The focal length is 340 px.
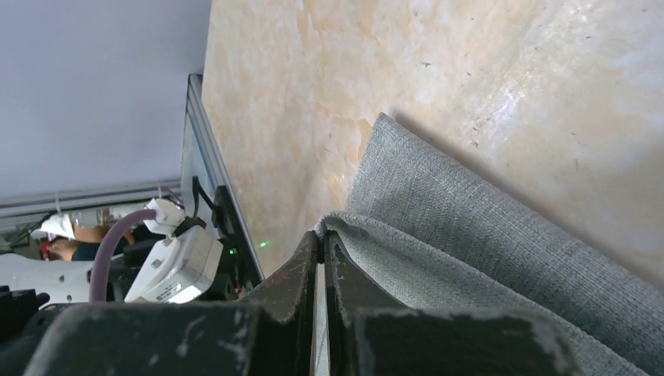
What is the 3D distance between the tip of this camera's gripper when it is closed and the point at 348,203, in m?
0.051

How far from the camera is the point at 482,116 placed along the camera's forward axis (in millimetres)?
135

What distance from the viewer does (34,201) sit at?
60.2 cm

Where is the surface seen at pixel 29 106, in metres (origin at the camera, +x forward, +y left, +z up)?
(0.472, 0.428, 0.118)

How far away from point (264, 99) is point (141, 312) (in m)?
0.298

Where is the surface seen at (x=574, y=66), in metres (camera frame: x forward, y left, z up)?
(0.106, -0.077, 0.039)

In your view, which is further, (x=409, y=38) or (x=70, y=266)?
(x=70, y=266)

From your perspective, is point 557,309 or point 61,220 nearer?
point 557,309

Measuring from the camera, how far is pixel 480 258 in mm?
133

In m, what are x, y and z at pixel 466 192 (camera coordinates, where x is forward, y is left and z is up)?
(0.136, -0.054, -0.001)

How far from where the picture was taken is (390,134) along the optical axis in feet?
0.538

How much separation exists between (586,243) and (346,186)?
13.6 centimetres

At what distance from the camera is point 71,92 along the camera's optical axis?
48.2cm

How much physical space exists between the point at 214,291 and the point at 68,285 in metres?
0.218

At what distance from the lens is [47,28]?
405 mm

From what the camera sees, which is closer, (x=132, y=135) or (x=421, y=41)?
(x=421, y=41)

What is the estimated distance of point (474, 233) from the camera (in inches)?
5.28

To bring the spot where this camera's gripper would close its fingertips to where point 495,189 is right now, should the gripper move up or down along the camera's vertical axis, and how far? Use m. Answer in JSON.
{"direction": "up", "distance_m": 0.021}

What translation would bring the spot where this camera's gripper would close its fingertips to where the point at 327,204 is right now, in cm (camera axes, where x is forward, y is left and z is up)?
(9.5, -0.1, 1.1)

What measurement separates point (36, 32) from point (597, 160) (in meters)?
0.562

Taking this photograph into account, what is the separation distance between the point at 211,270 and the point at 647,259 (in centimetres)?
20.2

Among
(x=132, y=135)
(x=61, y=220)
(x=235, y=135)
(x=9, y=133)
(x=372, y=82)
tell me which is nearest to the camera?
(x=372, y=82)

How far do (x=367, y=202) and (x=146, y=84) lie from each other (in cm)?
49.0

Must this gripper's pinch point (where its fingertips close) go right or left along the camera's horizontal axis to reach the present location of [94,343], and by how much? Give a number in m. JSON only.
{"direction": "left", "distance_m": 0.018}

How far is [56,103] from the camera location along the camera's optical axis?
1.592 feet

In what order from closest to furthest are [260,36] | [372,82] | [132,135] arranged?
[372,82] → [260,36] → [132,135]

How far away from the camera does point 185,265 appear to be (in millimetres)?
193
